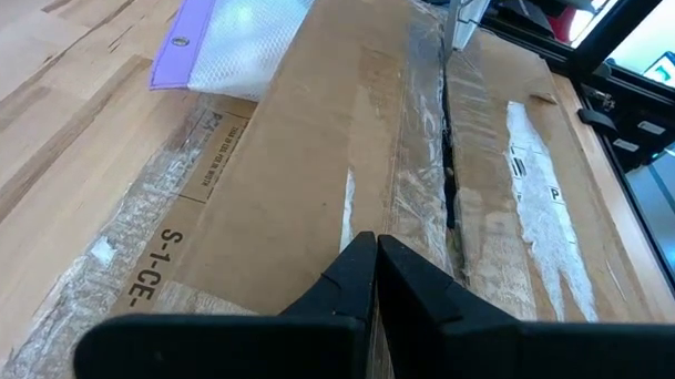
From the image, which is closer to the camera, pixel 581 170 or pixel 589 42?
pixel 581 170

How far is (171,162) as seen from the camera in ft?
0.87

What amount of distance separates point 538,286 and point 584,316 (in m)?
0.02

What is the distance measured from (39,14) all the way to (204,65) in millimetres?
157

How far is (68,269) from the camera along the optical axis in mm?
203

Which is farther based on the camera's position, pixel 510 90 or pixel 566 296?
pixel 510 90

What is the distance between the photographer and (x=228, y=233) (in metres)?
0.11

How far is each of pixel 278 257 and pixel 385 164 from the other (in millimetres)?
61

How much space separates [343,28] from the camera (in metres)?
0.21

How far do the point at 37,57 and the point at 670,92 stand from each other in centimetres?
82.6

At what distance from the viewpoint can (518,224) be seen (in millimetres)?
149

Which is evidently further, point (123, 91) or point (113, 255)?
point (123, 91)

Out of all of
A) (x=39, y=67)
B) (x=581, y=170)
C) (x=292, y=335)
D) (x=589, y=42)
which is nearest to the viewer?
(x=292, y=335)

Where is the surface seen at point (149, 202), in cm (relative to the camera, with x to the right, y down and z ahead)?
(-12.7, 0.9, 24.1)

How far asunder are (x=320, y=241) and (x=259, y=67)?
0.23 meters

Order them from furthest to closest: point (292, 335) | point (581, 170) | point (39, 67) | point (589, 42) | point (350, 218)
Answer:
point (589, 42)
point (39, 67)
point (581, 170)
point (350, 218)
point (292, 335)

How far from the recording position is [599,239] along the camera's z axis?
15.7cm

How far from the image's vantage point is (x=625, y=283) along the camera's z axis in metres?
0.15

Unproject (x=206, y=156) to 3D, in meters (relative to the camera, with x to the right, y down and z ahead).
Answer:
(-0.101, -0.025, 0.276)

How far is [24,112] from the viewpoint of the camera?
253 mm

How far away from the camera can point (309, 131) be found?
0.489 ft

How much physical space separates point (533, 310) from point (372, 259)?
0.08 meters

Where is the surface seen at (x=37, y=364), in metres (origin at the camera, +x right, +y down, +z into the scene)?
(-0.146, 0.085, 0.174)
